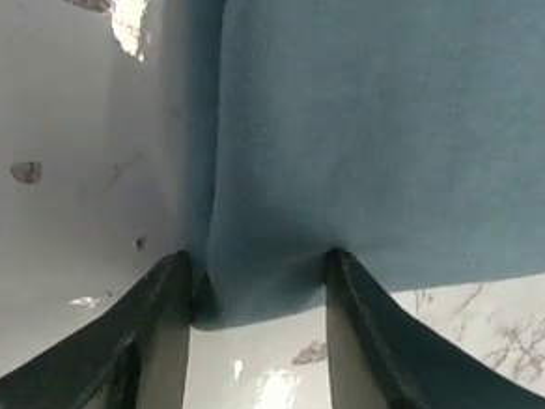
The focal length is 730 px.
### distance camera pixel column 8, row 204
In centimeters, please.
roughly 13.0 centimeters

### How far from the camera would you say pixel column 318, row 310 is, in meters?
roughly 0.177 meters

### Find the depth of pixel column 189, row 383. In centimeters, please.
roughly 16.8 centimeters

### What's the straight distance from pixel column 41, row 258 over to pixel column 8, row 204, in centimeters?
roughly 1.3 centimeters

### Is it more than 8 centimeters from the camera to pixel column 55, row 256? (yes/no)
yes

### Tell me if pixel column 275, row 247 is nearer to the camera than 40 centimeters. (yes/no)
yes

